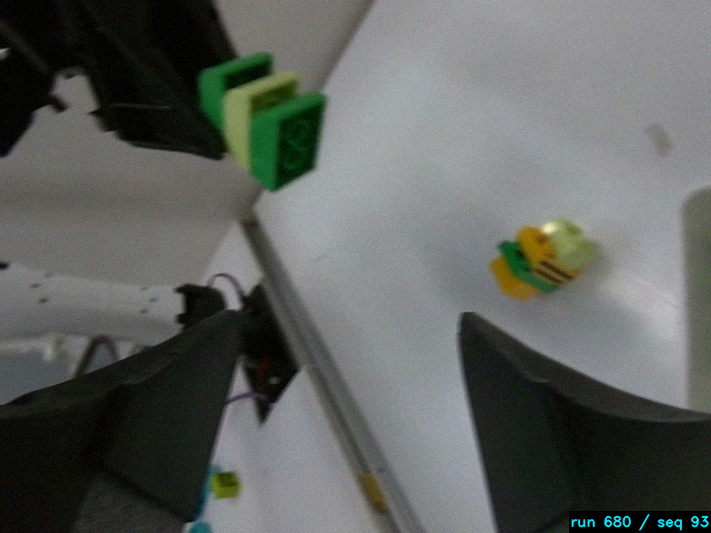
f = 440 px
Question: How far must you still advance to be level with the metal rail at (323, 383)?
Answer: 0.161 m

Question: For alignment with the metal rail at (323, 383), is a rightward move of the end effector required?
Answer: no

